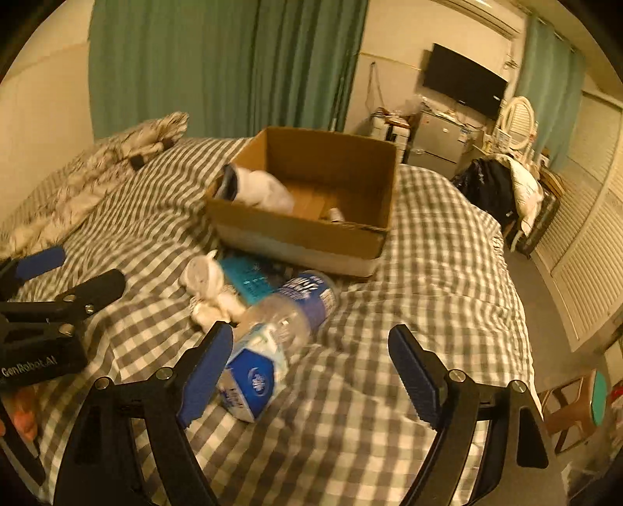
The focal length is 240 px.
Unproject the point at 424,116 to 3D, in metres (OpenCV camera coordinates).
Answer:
(0.790, -1.014, 1.319)

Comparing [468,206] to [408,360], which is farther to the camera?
[468,206]

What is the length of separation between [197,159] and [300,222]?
11.76 inches

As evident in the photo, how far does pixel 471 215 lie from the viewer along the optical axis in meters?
0.315

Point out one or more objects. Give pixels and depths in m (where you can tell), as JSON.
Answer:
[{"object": "clear plastic bottle", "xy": [295, 307]}, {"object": "teal packet", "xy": [249, 280], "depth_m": 0.264}, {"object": "white plush toy", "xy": [206, 280], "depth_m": 0.232}, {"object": "small fridge", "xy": [440, 143], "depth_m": 1.418}, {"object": "open cardboard box", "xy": [295, 237], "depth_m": 0.261}]

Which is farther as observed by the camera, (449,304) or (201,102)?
(201,102)

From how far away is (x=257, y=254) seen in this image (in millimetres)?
315

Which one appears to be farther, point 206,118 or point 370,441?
point 206,118

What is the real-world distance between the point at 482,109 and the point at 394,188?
2092 millimetres

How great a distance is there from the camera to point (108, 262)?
0.671 feet

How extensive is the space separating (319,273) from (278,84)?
7.091 feet

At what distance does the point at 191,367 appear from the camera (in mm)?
71

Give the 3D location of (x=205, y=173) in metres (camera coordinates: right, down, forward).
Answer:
(-0.191, -0.157, 0.383)

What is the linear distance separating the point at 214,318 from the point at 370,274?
19.0 cm

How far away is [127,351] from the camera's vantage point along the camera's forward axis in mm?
150

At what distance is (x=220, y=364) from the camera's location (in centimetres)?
8.9

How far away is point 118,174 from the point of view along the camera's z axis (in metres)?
0.377

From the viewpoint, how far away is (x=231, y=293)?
0.805ft
